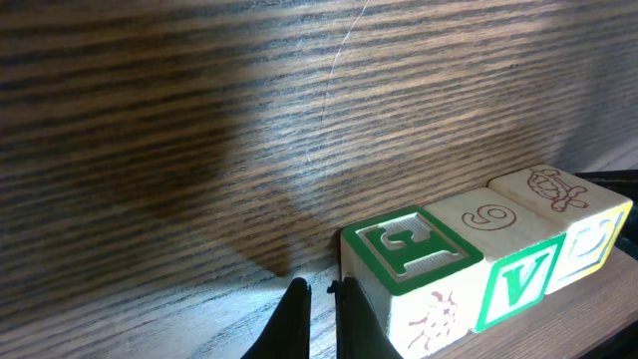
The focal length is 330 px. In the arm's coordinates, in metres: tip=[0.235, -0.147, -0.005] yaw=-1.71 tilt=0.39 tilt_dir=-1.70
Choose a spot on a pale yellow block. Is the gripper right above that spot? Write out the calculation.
Pale yellow block: pixel (588, 209)
Going straight down, the gripper lands at: (307, 276)
Gap right in the picture ≈ 0.086 m
Gap up in the picture ≈ 0.020 m
Picture right, in the arm's axes = (cos(yaw), sin(yaw)) = (cos(-1.71), sin(-1.71)) = (-0.139, -0.990)
Picture up, in the arm's axes = (-sin(yaw), cos(yaw)) = (0.990, -0.139)
Move = gap right * picture right + gap up * picture up = 0.086 * (-0.139, -0.990) + 0.020 * (0.990, -0.139) = (0.008, -0.088) m
New position = tip + move = (0.235, -0.147) + (0.008, -0.088) = (0.243, -0.235) m
Distance to move = sqrt(0.008^2 + (-0.088)^2) = 0.088 m
Lined up (within 0.02 m)? 0.088 >= 0.02, so no
